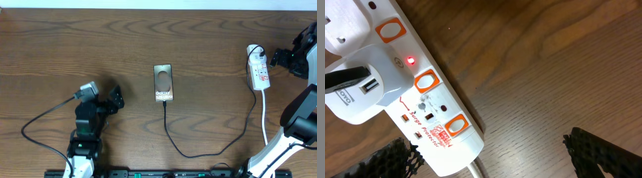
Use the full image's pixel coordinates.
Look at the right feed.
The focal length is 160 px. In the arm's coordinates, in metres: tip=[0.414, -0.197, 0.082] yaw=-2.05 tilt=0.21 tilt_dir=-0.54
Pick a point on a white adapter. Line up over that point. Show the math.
White adapter: at (359, 91)
Spot straight below the gripper: (481, 102)
Gap right in the picture ≈ -0.089 m
Gap up in the picture ≈ 0.027 m
Picture right, in the arm's axes = (cos(yaw), sin(yaw)) = (cos(-2.05), sin(-2.05)) = (-0.461, -0.887)
Picture up, in the arm's axes = (-sin(yaw), cos(yaw)) = (0.887, -0.461)
Move = gap right * picture right + gap up * picture up = -0.089 * (-0.461, -0.887) + 0.027 * (0.887, -0.461) = (0.065, 0.066) m
Target = tip + move = (0.414, -0.197) + (0.065, 0.066) = (0.479, -0.131) m
Length of the move = sqrt(0.065^2 + 0.066^2) = 0.093 m
Lined up already (within 0.02 m)? 0.093 >= 0.02, so no
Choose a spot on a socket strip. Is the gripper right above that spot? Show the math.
Socket strip: at (431, 105)
Spot straight below the gripper: (481, 102)
Gap right in the picture ≈ -0.047 m
Gap up in the picture ≈ 0.005 m
Picture right, in the arm's axes = (cos(yaw), sin(yaw)) = (cos(-2.05), sin(-2.05)) = (-0.461, -0.887)
Picture up, in the arm's axes = (-sin(yaw), cos(yaw)) = (0.887, -0.461)
Move = gap right * picture right + gap up * picture up = -0.047 * (-0.461, -0.887) + 0.005 * (0.887, -0.461) = (0.026, 0.039) m
Target = tip + move = (0.414, -0.197) + (0.026, 0.039) = (0.440, -0.158) m
Length of the move = sqrt(0.026^2 + 0.039^2) = 0.047 m
Lined up (within 0.02 m)? 0.047 >= 0.02, so no
